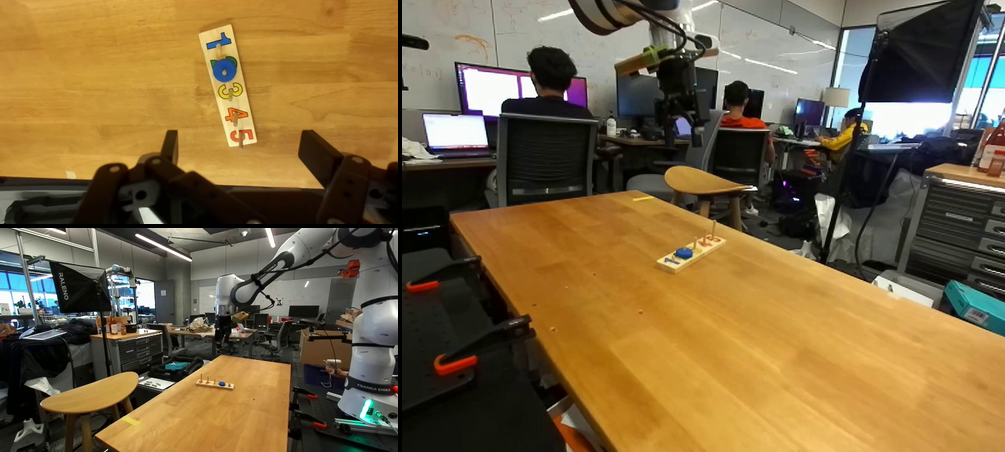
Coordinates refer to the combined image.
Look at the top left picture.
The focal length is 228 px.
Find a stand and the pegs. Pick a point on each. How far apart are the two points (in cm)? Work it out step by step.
Stand: at (239, 103), depth ≈ 40.6 cm
Pegs: at (235, 119), depth ≈ 41.6 cm
Gap in the image plane ≈ 3.0 cm
Depth gap = 41.6 − 40.6 = 1.0 cm
Distance = √(gap in the image plane² + depth gap²) = √(3.0² + 1.0²) = 3.2 cm
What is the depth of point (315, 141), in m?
0.142
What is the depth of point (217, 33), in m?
0.362
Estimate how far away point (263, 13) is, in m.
0.346
